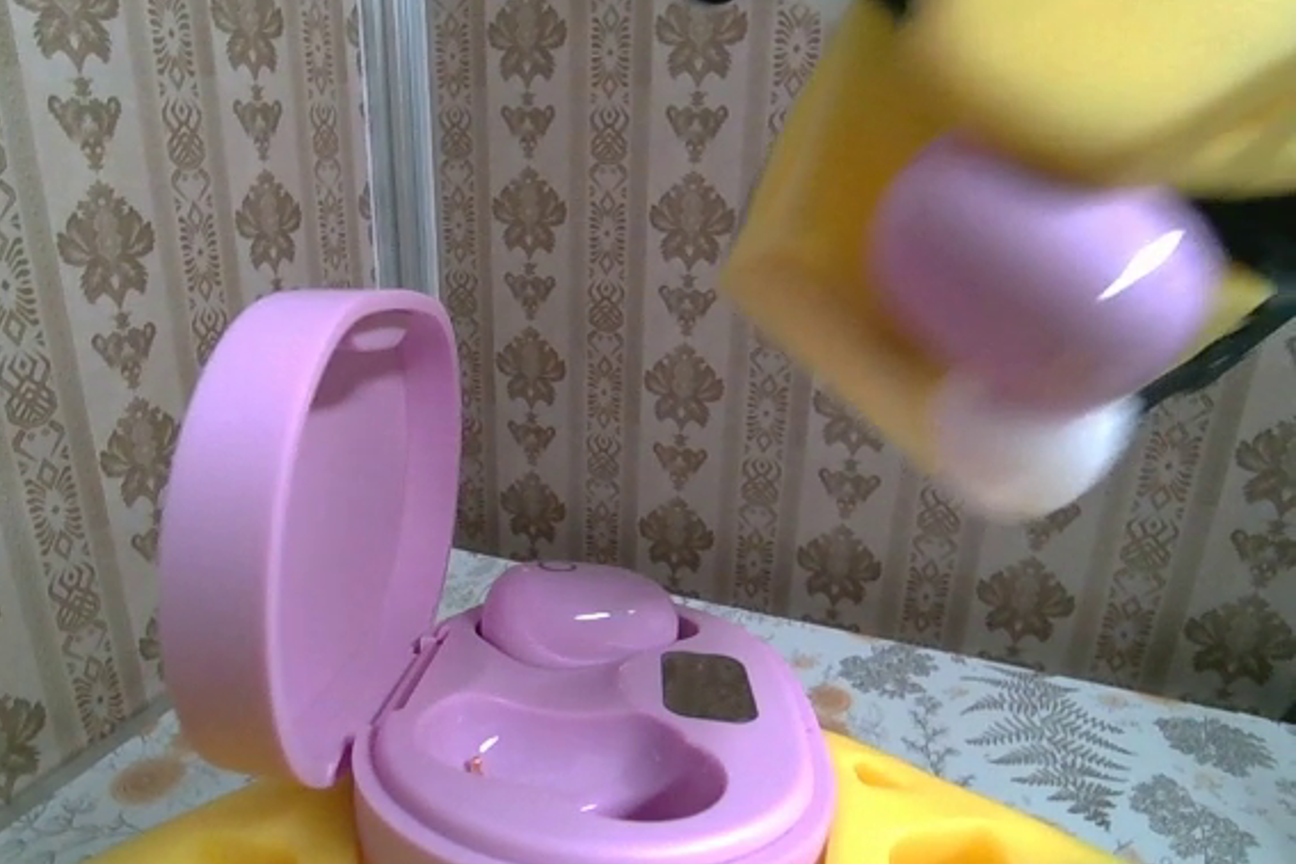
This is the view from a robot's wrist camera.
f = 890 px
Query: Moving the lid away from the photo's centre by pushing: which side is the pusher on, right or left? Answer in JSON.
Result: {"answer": "right"}
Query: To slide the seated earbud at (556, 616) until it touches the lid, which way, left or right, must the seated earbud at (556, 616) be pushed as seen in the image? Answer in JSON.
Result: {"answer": "left"}
